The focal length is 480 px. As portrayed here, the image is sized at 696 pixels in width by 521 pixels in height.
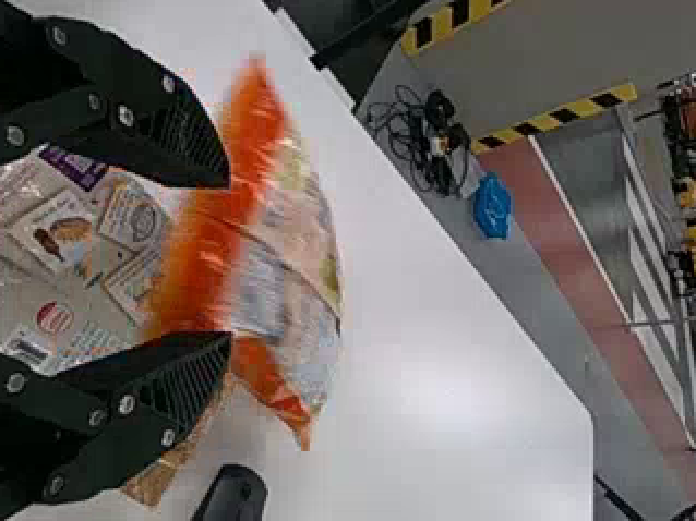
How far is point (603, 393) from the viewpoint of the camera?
3336 millimetres

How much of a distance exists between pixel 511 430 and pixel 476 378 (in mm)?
126

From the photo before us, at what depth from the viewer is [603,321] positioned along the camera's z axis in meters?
3.749

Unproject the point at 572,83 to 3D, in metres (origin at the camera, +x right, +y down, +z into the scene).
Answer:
(0.976, -0.769, 1.970)

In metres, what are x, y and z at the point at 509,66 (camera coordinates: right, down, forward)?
(0.714, -0.859, 2.029)

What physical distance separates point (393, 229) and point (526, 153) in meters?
2.939

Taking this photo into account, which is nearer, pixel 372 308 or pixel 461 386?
pixel 372 308

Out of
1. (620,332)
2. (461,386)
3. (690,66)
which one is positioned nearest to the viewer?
(461,386)

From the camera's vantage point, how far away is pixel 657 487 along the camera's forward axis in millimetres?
4046

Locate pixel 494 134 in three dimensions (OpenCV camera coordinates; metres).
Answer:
(0.724, -0.626, 2.284)

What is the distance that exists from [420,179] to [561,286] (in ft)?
5.572

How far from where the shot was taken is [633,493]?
3.430 metres

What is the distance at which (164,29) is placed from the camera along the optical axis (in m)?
0.387

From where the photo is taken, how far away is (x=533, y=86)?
6.694 ft

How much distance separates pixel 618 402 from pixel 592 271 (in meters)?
1.075

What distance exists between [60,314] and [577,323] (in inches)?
135.31

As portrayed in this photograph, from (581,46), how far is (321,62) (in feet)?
3.738

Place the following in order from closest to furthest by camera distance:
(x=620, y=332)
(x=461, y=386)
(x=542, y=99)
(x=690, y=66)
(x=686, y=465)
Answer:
(x=461, y=386)
(x=690, y=66)
(x=542, y=99)
(x=620, y=332)
(x=686, y=465)

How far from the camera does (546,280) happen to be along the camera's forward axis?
291.8 centimetres

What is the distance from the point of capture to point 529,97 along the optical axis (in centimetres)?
208.6

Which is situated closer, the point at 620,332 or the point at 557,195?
the point at 557,195

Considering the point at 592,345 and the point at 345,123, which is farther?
the point at 592,345

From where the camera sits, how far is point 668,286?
22.710 feet
